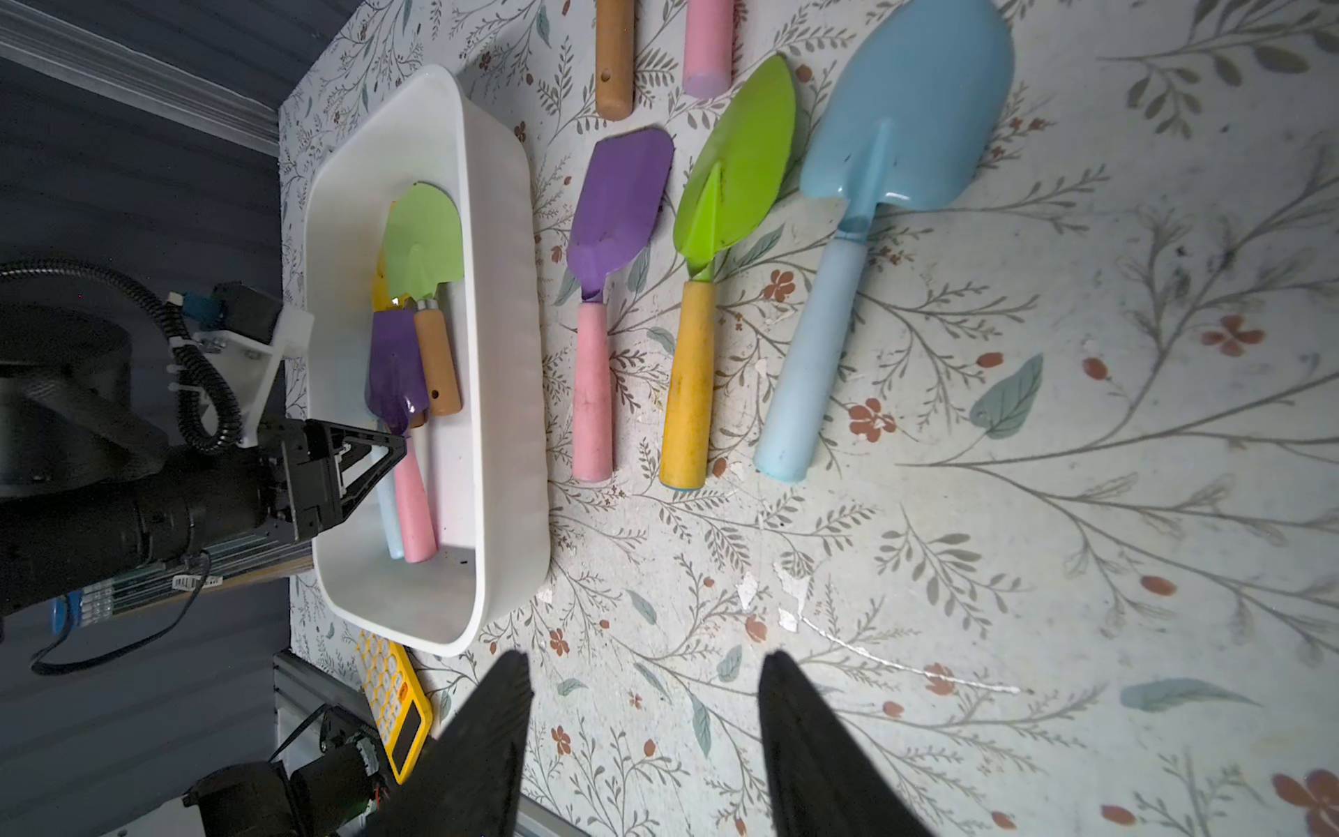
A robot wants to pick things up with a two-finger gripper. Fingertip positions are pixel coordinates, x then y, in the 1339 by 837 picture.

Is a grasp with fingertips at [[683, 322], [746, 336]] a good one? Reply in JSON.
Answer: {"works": true}

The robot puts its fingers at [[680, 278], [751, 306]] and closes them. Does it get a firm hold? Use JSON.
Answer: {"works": true}

